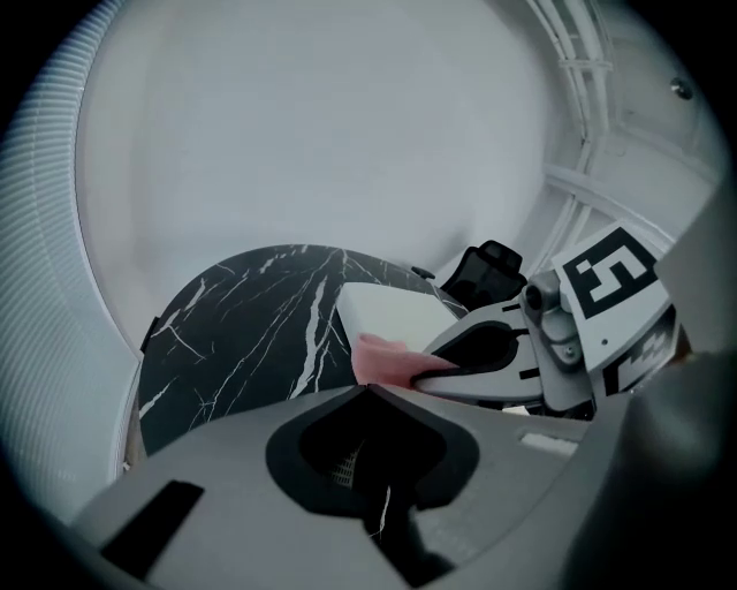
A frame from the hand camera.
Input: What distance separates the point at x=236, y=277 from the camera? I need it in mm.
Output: Approximately 308 mm.
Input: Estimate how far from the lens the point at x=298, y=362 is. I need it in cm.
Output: Approximately 22.0 cm.
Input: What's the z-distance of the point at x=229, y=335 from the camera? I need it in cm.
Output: Approximately 20.6 cm.
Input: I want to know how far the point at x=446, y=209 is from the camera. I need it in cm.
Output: Approximately 99.4 cm.
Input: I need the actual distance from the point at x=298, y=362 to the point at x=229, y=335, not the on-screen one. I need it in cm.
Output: Approximately 10.8 cm.
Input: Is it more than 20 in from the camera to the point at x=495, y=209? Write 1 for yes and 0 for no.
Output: 1
